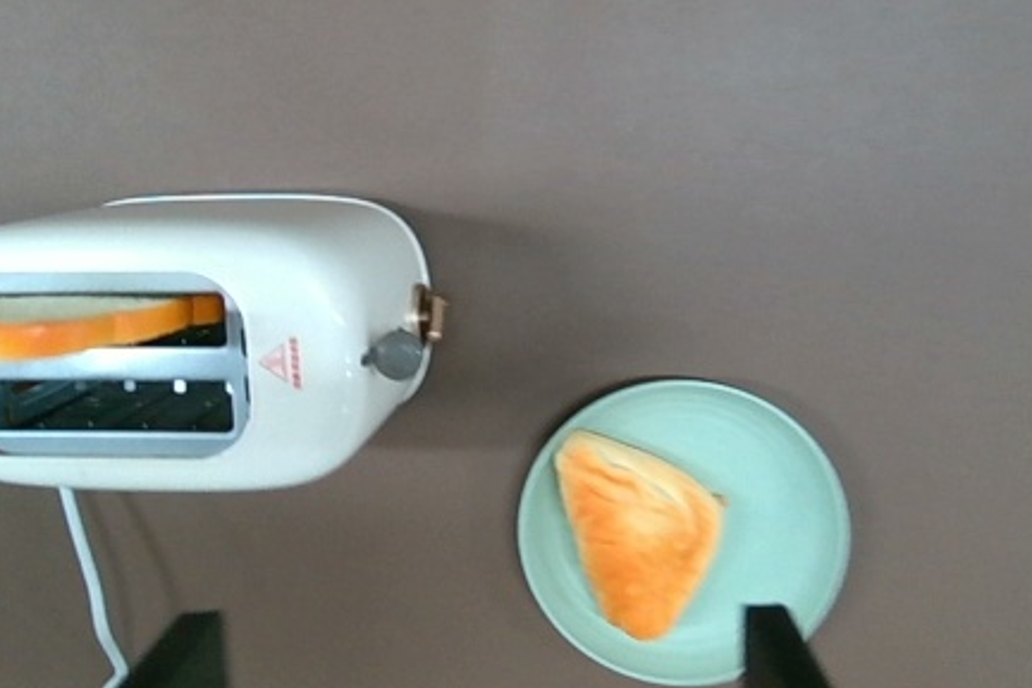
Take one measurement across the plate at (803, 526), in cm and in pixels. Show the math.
Real size ≈ 20.3 cm
Edges: (542, 612), (820, 448)
Size in pixels = √((820 − 542)² + (612 − 448)²) = 323 px
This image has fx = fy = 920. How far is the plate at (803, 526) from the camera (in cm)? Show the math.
Distance from the camera = focal length × real size / size in pixels = 920 × 20.3 / 323 = 57.8 cm
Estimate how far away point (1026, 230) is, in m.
0.54
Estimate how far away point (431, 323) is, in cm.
52.9
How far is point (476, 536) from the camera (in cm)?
59.9
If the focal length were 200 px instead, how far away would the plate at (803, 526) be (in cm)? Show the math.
Distance from the camera = focal length × real size / size in pixels = 200 × 20.3 / 323 = 12.6 cm
